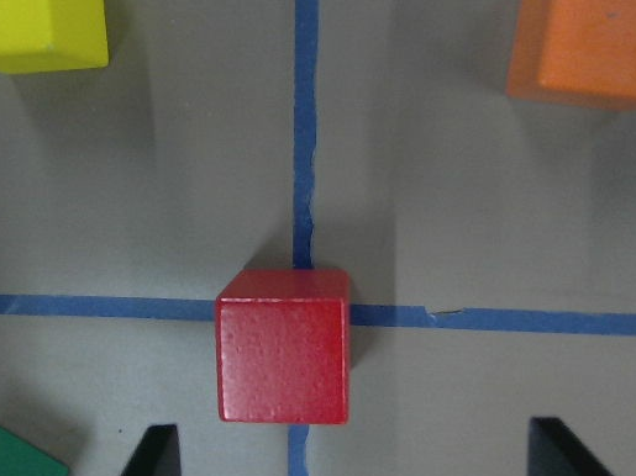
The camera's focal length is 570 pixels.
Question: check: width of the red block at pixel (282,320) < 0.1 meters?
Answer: Yes

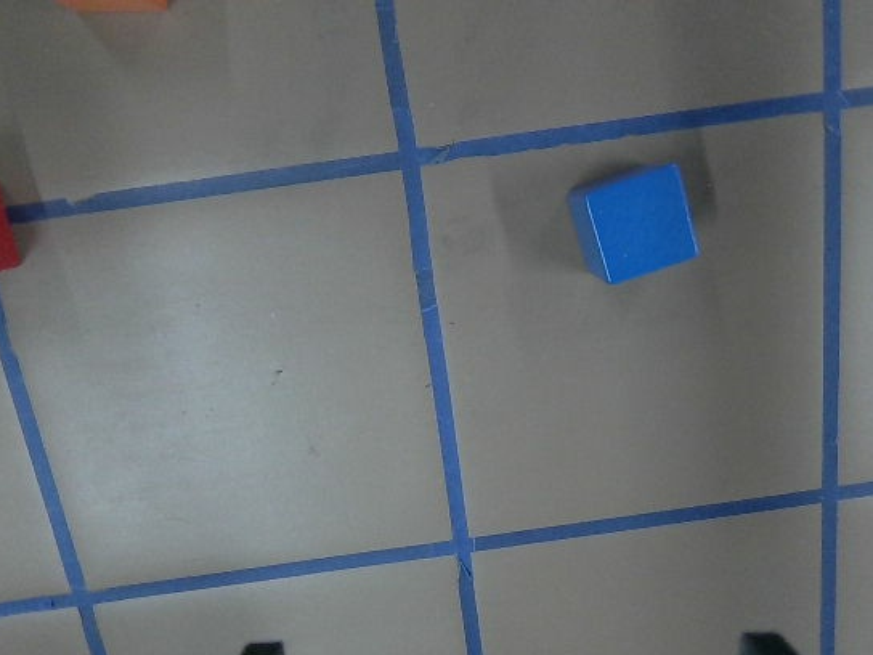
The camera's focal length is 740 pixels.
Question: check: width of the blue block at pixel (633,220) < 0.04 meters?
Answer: No

